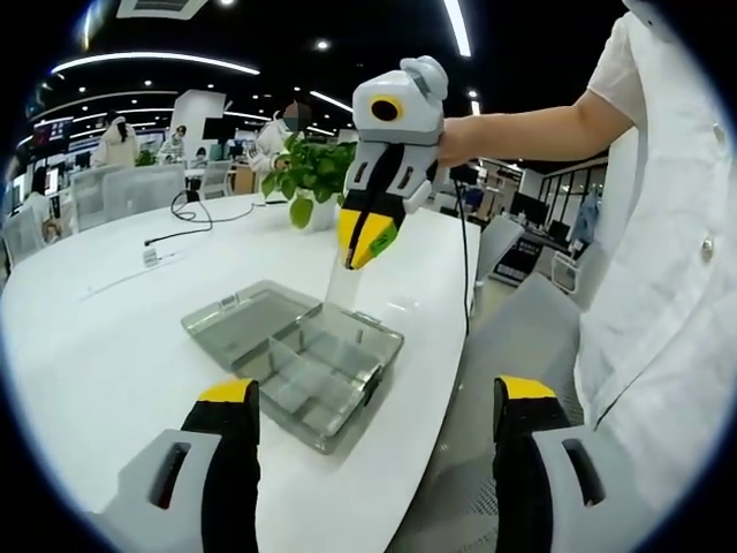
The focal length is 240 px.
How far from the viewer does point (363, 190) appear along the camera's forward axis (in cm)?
20.6

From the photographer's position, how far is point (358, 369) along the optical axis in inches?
11.04

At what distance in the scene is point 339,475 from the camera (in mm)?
155

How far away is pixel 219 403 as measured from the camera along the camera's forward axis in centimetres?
7.4

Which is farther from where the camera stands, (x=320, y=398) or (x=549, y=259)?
(x=549, y=259)

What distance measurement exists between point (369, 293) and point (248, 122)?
5872 mm

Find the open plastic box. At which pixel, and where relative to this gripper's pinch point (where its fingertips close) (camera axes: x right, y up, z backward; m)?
(294, 358), offset (-0.081, -0.022, -0.102)

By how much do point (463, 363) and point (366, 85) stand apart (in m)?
0.366

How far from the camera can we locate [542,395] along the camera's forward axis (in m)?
0.077

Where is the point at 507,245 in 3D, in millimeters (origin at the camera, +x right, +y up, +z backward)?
(624, 141, -1011)

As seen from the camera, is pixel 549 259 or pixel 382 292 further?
pixel 549 259

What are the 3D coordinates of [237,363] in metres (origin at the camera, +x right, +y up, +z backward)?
(-0.131, -0.084, -0.197)

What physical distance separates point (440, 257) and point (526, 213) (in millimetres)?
2964

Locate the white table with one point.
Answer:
(105, 334)

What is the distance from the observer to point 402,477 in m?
0.161

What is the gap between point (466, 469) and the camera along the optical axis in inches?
6.24

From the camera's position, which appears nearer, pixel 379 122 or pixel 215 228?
pixel 379 122

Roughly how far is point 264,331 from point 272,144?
4.836ft

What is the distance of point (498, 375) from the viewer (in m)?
0.245

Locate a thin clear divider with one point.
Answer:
(347, 282)
